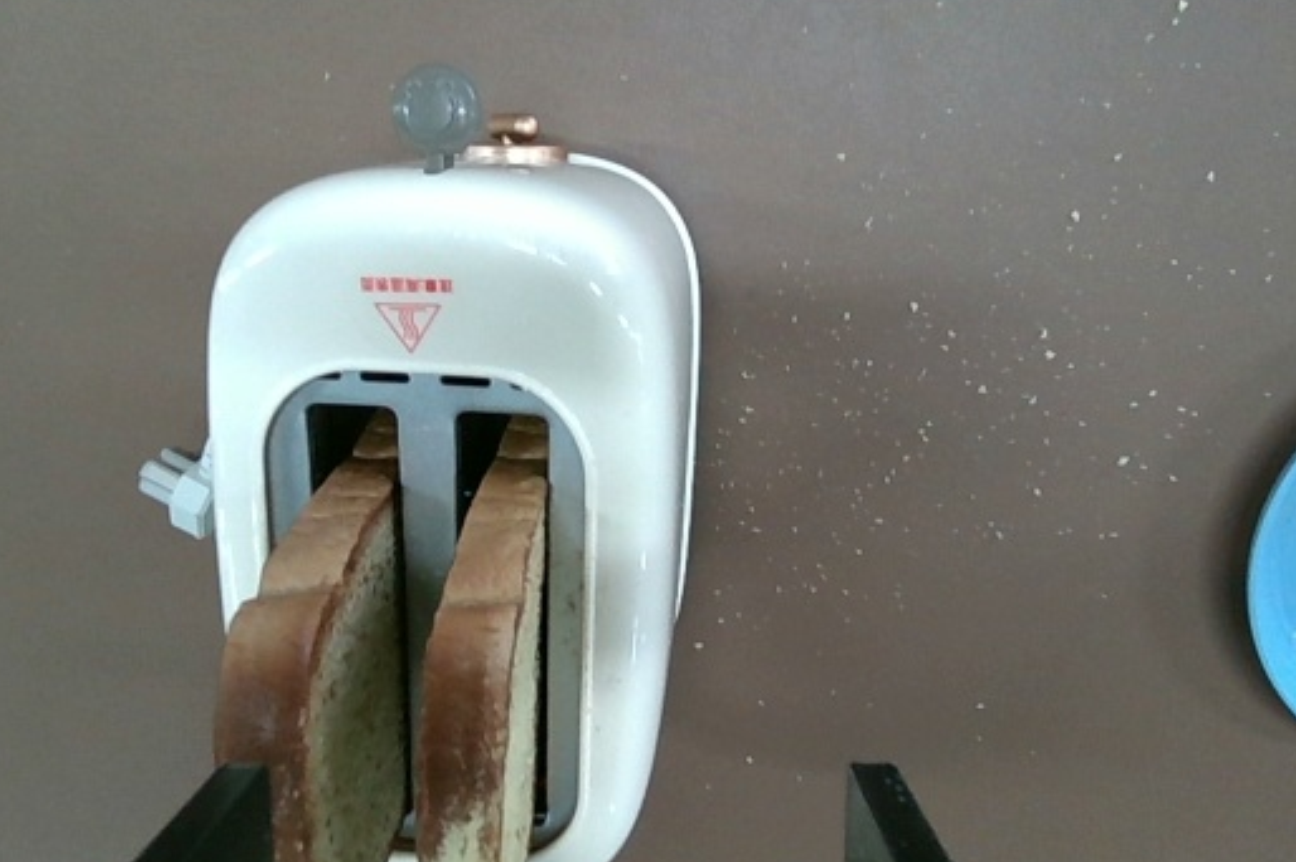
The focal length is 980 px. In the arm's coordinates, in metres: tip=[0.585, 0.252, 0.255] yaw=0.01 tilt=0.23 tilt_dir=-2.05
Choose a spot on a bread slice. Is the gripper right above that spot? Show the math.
Bread slice: at (477, 719)
Going straight down, the gripper lands at: (626, 538)
Gap right in the picture ≈ -0.023 m
Gap up in the picture ≈ -0.010 m
Picture right, in the arm's axes = (cos(yaw), sin(yaw)) = (cos(0.01), sin(0.01)) = (1.000, 0.010)
Picture up, in the arm's axes = (-sin(yaw), cos(yaw)) = (-0.010, 1.000)
Move = gap right × picture right + gap up × picture up = -0.023 × (1.000, 0.010) + (-0.010) × (-0.010, 1.000) = (-0.023, -0.010) m
Goal = tip + move = (0.585, 0.252) + (-0.023, -0.010) = (0.562, 0.242) m
Distance to move = √((-0.023)² + (-0.010)²) = 0.025 m
Lined up (within 0.02 m)? 0.025 ≥ 0.02, so no
